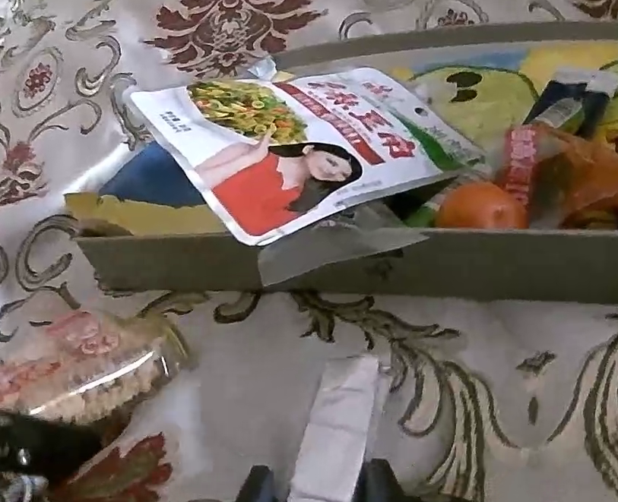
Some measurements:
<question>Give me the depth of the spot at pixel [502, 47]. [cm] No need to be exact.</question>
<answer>37 cm.</answer>
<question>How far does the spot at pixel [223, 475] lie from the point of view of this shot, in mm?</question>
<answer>159 mm.</answer>
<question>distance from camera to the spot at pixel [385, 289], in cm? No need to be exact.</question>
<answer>22 cm.</answer>
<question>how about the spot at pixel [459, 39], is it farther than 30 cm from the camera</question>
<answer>Yes.</answer>
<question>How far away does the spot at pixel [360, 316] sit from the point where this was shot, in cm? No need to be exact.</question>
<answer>21 cm.</answer>
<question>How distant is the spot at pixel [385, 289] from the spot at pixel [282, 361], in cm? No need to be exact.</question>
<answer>5 cm.</answer>
